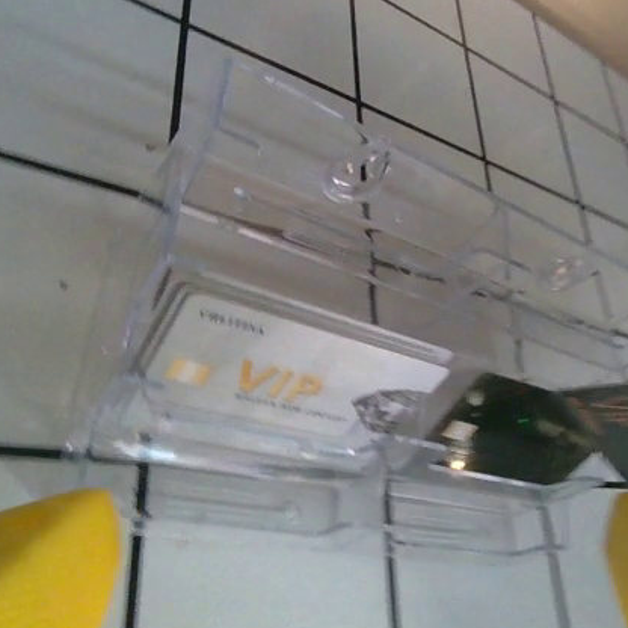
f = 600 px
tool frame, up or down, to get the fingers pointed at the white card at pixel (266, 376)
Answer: It's down.
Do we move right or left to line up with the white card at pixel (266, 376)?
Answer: left
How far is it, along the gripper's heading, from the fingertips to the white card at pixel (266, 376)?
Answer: 79 millimeters ahead.
